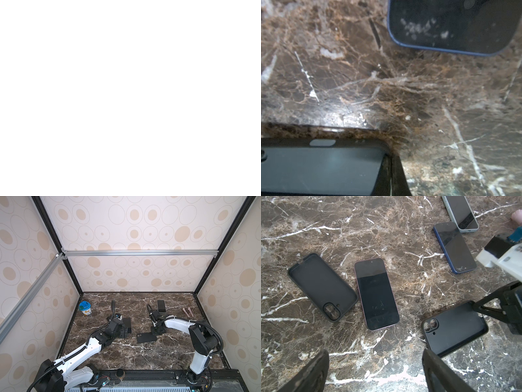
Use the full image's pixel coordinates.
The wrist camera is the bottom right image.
tool-frame planar gripper move to the blue-edged phone at pixel 455,246:
220 mm right / 61 mm up
required lateral move for the empty black phone case at pixel 322,287:
left
end effector to the empty black phone case at pixel 322,287 axial:
155 mm
the pink-edged phone at pixel 377,294 camera depth:
237 mm
side shift to align with the pink-edged phone at pixel 377,294:
4 mm right
